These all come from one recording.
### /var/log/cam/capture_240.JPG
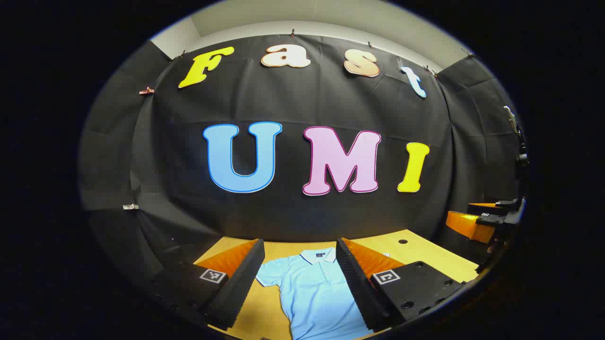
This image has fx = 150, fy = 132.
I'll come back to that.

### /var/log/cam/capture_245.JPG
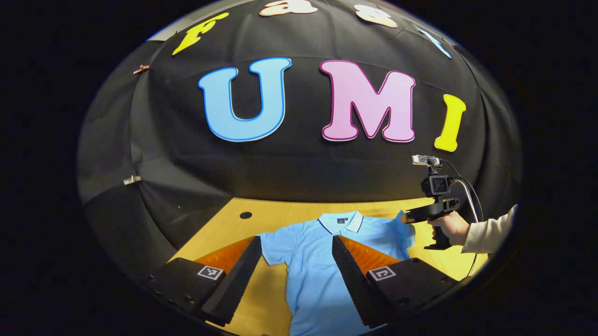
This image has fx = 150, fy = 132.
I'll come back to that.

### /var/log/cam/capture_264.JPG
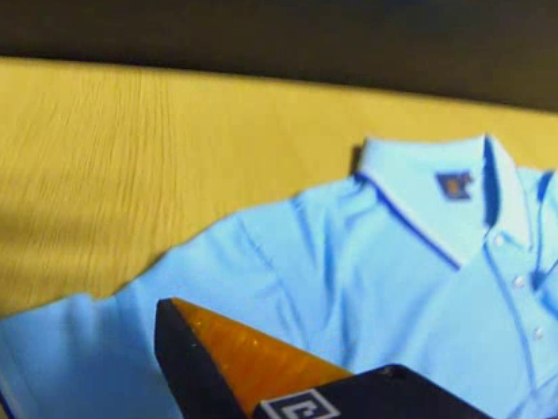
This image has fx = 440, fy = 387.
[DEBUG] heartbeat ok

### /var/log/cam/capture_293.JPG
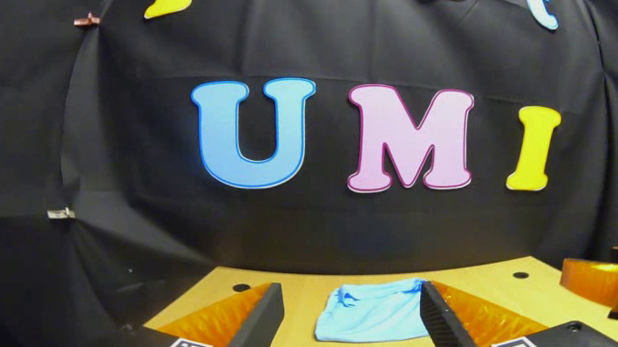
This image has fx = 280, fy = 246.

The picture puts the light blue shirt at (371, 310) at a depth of 23.1 in.
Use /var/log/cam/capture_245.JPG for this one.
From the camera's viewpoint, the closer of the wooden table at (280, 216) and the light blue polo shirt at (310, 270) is the light blue polo shirt.
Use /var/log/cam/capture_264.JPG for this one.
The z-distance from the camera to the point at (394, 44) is 12.5 in.
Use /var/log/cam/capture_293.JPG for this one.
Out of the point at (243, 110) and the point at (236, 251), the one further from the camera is the point at (236, 251).
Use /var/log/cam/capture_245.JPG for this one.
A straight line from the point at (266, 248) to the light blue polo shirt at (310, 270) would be 5.9 in long.
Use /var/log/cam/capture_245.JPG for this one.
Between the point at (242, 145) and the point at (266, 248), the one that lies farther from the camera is the point at (242, 145).
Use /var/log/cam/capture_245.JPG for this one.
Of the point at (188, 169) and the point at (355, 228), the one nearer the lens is the point at (355, 228).
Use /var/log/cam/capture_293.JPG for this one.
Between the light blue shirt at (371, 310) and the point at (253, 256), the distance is 16.1 in.
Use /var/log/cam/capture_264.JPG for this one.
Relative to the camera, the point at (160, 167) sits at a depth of 8.9 in.
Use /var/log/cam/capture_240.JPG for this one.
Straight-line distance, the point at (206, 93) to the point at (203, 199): 22.2 in.
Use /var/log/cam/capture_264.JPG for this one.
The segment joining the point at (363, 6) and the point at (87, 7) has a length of 7.6 in.
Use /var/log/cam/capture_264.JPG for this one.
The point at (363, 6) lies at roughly 10.9 in from the camera.
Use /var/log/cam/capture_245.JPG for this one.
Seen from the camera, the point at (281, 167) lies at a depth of 20.9 in.
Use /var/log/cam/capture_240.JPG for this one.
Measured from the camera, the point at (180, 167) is 21.0 in away.
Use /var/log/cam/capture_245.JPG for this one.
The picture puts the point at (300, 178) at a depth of 22.0 in.
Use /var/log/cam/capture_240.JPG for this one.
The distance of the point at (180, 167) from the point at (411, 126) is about 46.0 in.
